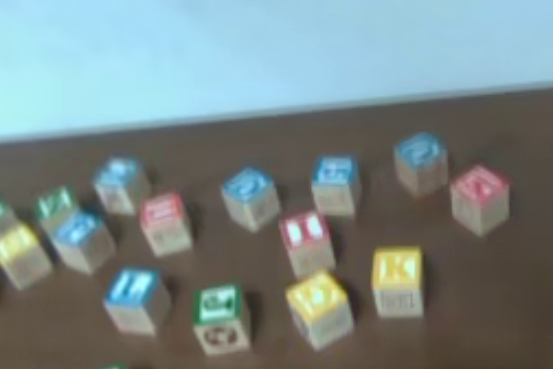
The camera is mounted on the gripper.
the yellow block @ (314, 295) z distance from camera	44.6 centimetres
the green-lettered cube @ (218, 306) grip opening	3.4 centimetres
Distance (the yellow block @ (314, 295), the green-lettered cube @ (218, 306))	6.2 centimetres
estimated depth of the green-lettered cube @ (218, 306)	45.2 centimetres
